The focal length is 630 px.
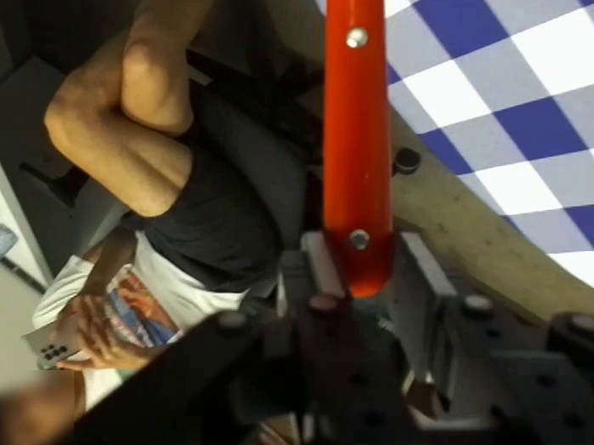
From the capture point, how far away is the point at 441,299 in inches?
5.28

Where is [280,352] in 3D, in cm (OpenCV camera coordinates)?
(-0.3, 2.4, 11.8)

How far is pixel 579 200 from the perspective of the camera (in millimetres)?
423

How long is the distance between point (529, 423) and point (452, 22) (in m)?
0.32

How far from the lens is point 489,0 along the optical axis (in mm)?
345

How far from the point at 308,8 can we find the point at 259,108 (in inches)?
12.83

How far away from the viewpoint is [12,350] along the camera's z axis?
81.40 inches

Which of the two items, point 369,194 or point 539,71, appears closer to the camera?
point 369,194

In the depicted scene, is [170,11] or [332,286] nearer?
[332,286]

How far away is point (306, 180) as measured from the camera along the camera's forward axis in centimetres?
125.1

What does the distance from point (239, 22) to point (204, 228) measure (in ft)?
2.04

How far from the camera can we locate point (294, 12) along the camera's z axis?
5.042ft

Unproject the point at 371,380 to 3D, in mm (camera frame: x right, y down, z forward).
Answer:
(11, 25, 99)

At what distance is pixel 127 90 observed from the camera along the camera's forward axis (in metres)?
1.06

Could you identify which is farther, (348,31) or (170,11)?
(170,11)

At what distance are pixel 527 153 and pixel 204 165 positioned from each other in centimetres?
80.4

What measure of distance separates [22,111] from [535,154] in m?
2.36

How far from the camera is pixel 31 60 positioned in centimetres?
247.7

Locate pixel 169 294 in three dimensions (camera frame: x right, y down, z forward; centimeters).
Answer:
(-27.9, 15.8, 134.5)

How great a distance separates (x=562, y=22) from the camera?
1.093 feet

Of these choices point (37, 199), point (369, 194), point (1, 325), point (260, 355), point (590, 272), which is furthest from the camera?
point (1, 325)

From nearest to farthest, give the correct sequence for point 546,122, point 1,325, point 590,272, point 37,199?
point 546,122
point 590,272
point 37,199
point 1,325

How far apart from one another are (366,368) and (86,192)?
1.34m
